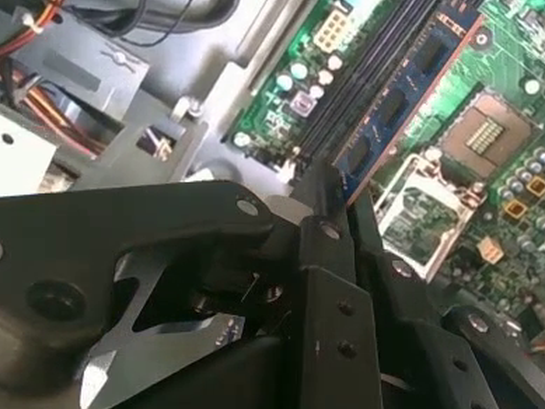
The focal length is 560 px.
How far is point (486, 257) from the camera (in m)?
0.34
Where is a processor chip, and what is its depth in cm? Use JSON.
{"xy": [489, 132], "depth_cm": 30.9}
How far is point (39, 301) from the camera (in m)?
0.07
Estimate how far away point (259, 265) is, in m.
0.11
